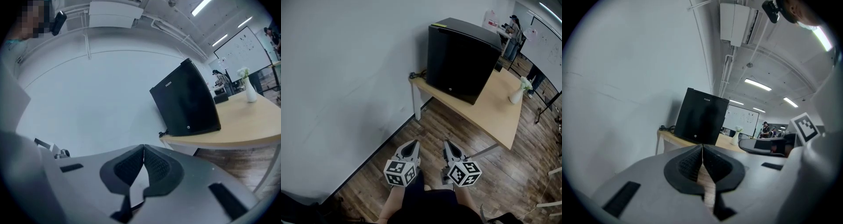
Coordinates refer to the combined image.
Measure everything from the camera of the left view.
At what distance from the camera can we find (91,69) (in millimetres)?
682

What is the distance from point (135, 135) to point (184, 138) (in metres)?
0.45

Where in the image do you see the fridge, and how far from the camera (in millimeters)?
(186,102), 406 millimeters

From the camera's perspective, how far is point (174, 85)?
0.44 m

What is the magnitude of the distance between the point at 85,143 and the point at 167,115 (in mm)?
778

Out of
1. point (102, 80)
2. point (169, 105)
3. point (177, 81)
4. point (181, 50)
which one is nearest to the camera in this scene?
point (177, 81)

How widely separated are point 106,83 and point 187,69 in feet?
2.53

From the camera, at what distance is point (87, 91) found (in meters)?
0.62

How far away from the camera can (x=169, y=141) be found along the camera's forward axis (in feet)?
2.06

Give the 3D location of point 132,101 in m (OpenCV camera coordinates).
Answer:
(-0.089, -0.112, 0.762)

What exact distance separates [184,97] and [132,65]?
2.879ft

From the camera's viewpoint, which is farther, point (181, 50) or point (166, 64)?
point (181, 50)

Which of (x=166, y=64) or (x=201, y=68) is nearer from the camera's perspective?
(x=166, y=64)

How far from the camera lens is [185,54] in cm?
199.8

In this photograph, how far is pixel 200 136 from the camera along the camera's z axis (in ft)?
1.21

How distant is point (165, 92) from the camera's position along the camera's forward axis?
0.51 meters

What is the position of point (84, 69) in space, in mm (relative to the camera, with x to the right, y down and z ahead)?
(-698, -524, 650)

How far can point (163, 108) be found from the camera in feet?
1.90
